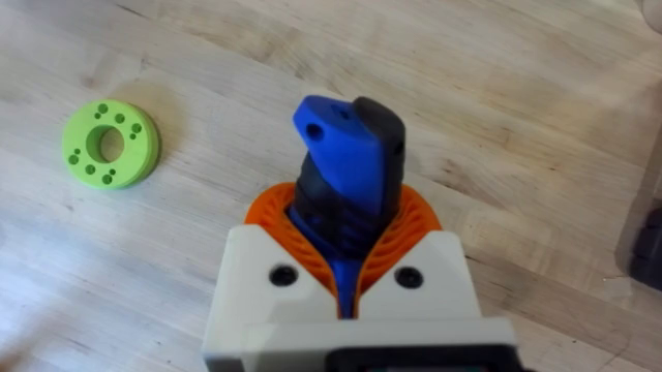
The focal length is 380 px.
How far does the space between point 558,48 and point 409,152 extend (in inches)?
7.49

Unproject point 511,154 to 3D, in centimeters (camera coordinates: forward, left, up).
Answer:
(38.6, -18.0, 2.7)

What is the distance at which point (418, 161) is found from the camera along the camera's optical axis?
387 millimetres

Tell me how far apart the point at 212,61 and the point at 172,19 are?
64 millimetres

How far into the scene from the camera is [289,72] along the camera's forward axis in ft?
1.296

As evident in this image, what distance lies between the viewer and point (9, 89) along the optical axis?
398 millimetres

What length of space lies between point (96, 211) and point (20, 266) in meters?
0.096

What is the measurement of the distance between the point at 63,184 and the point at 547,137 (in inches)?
19.73

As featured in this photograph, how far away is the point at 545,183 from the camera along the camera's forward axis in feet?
1.259

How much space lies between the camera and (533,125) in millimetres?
387

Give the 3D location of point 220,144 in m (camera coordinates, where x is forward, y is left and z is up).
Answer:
(0.392, 0.119, 0.038)

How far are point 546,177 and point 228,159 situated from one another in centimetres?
32.6

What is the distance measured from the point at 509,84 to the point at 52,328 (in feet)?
1.743

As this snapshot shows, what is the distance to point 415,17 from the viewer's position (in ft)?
1.301

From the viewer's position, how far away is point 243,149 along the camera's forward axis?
391 mm

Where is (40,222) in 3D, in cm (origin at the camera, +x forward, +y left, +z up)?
(39.0, 30.5, -4.4)

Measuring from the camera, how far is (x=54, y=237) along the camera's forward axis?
0.389 meters

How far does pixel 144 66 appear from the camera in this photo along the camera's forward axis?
1.304ft
